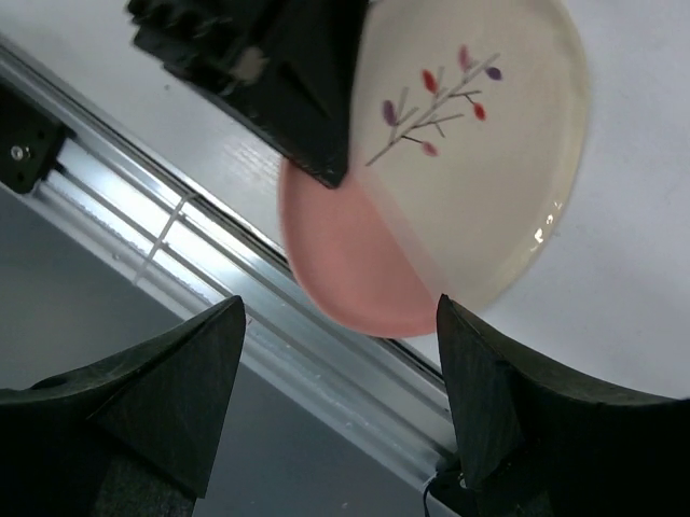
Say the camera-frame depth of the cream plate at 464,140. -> 11.6 in
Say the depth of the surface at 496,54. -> 11.1 in
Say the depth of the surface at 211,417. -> 4.6 in
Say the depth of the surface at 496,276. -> 12.6 in
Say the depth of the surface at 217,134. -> 12.6 in
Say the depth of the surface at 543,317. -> 12.8 in
